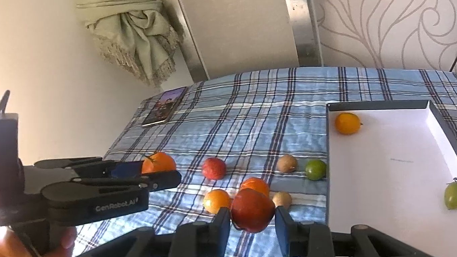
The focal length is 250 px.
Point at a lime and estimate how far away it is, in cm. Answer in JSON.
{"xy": [315, 168], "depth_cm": 29.9}
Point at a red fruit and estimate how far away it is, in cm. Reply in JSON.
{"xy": [252, 209], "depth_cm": 13.6}
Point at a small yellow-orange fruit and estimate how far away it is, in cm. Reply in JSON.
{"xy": [215, 200], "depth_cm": 29.7}
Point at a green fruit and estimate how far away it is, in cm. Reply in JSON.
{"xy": [456, 196], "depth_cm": 19.5}
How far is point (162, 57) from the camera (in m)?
0.631
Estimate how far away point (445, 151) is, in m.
0.261
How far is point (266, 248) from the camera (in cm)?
24.6
